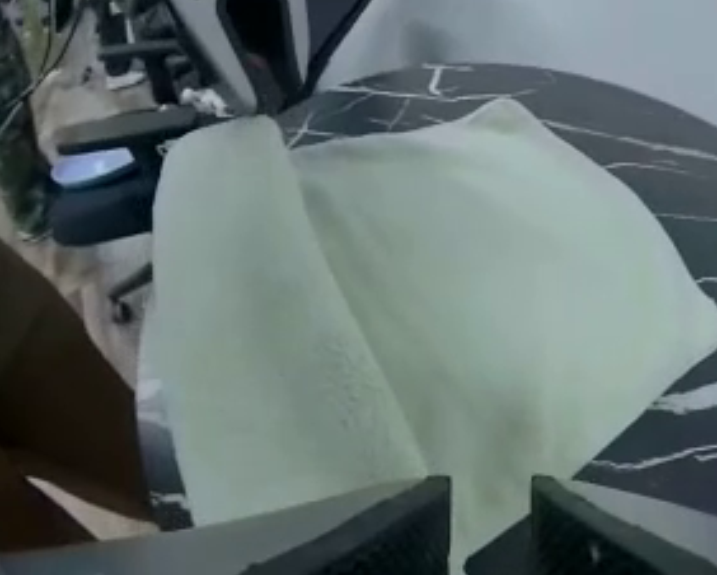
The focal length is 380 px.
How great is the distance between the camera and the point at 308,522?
0.078 metres

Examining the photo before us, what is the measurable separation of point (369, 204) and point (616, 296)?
0.601 ft

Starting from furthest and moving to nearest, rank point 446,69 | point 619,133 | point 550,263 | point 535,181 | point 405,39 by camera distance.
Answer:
point 405,39
point 446,69
point 619,133
point 535,181
point 550,263

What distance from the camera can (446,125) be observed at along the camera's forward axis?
1.194ft

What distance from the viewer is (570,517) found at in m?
0.072

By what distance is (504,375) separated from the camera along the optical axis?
7.12 inches

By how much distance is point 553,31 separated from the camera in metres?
0.643

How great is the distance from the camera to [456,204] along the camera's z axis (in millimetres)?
274

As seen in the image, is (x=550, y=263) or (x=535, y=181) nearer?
(x=550, y=263)

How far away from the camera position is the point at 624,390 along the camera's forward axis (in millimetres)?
165

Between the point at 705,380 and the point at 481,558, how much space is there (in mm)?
171

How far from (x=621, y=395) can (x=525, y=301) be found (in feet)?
0.257

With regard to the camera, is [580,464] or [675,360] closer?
[580,464]

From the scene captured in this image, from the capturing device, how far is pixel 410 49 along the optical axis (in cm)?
106.9

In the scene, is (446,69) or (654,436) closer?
(654,436)

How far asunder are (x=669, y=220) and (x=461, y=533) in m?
0.311

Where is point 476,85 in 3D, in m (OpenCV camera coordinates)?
(0.139, -0.265, 0.447)

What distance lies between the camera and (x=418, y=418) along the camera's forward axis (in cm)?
17.2

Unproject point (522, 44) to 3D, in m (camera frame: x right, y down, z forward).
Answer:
(0.334, -0.559, 0.726)

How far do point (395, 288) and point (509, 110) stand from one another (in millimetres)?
283

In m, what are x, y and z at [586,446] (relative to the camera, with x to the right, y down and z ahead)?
(0.103, 0.078, 0.150)

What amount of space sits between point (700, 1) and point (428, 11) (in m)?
0.732

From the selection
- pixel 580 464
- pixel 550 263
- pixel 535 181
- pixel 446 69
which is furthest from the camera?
pixel 446 69
